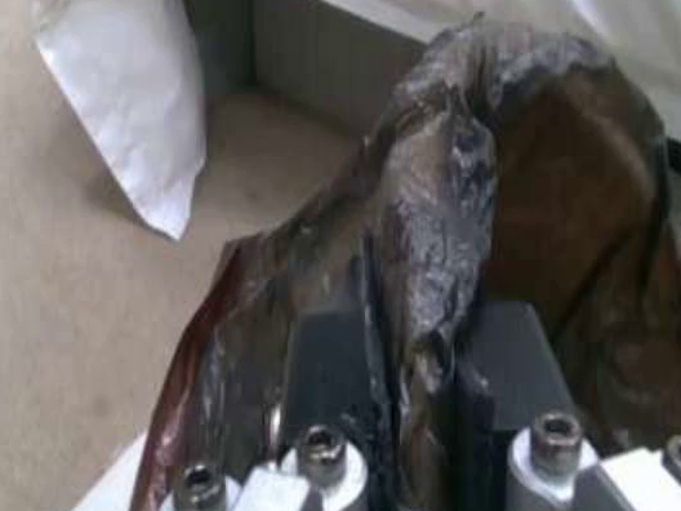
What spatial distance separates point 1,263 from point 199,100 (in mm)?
281

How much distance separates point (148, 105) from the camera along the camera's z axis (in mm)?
782

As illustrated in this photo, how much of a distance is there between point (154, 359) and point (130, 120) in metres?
0.23

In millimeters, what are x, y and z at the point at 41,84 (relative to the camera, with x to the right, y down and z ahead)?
(-444, -190, 946)

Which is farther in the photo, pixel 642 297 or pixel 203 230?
pixel 203 230

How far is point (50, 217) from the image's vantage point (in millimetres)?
798

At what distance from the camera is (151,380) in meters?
0.68

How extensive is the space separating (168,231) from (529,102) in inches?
26.46

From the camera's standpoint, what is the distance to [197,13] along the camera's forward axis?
0.81 metres

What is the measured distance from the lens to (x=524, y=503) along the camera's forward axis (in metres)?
0.10

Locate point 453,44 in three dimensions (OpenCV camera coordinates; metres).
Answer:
(0.032, -0.044, 0.179)

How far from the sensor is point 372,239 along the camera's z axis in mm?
146

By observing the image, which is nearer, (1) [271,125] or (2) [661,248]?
(2) [661,248]

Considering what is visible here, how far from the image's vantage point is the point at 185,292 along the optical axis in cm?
75.2

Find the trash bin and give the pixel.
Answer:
(557,194)

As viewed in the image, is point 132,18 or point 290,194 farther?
point 290,194

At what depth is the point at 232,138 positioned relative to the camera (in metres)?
0.91

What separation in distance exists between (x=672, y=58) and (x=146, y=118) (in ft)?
1.89
